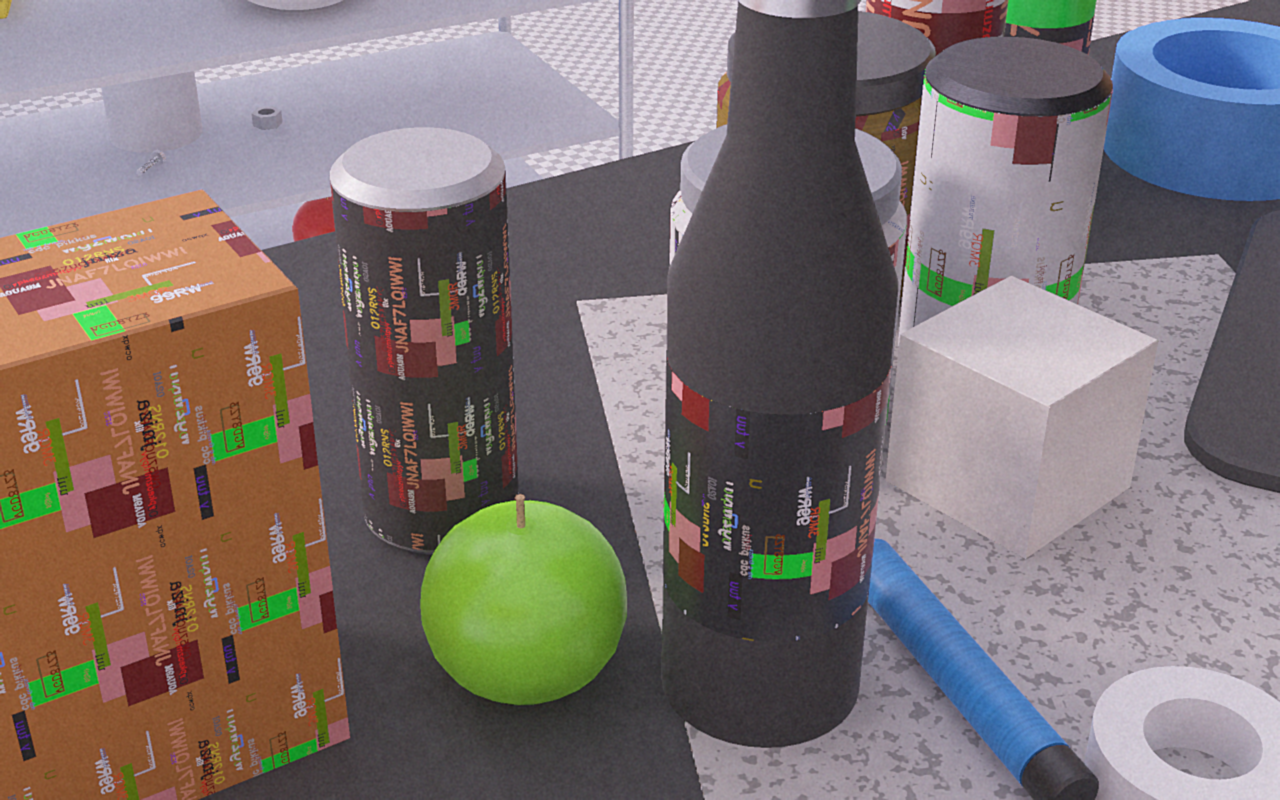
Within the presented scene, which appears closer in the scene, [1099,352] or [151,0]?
[1099,352]

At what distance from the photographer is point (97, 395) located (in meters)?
0.408

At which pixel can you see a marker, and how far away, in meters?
[976, 684], 0.501 meters

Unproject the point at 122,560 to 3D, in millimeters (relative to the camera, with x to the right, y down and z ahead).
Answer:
(-129, 40, 433)

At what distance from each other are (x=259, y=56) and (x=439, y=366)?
3.489ft

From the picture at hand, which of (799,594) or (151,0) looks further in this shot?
(151,0)

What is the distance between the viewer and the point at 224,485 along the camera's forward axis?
439 mm

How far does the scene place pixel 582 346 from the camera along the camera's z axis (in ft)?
2.272

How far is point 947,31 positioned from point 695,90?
225.5cm

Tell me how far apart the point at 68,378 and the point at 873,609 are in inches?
10.50

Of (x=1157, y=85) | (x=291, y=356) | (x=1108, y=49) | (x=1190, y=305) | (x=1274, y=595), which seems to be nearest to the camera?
(x=291, y=356)

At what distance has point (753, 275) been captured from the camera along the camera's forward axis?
425mm

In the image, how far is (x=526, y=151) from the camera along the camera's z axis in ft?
5.565

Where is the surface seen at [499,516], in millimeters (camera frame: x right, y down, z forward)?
(-41, 34, 504)

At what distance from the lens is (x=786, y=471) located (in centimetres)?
44.8

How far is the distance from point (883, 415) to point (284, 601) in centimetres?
16.8

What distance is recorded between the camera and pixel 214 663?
0.464m

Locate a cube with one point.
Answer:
[1018,413]

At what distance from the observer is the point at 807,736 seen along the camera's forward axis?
0.502m
